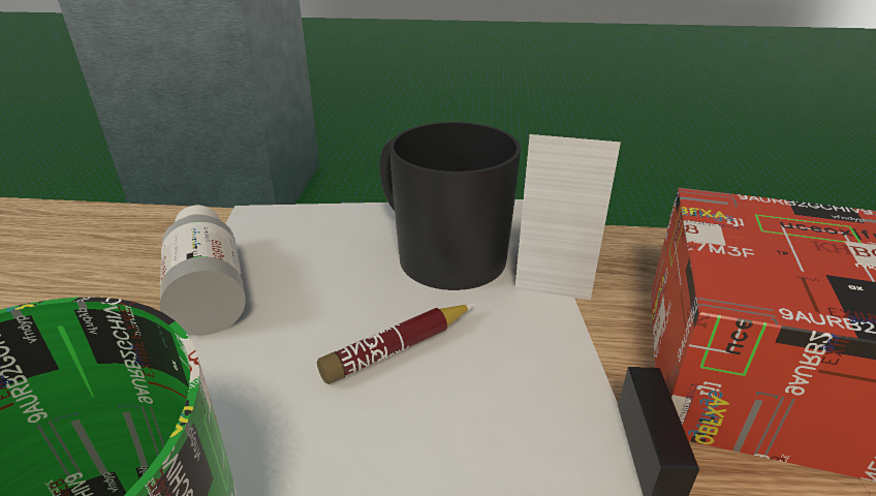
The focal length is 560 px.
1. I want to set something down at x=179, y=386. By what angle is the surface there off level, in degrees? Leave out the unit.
89
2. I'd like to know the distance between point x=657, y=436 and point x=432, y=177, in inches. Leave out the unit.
7.0
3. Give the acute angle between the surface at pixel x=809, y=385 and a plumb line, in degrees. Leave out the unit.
0
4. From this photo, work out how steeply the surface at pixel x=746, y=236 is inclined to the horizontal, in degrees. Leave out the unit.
0
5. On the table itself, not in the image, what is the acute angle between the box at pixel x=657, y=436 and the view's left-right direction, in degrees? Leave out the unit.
87
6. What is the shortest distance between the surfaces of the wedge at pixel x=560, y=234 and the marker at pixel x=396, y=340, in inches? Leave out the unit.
1.5
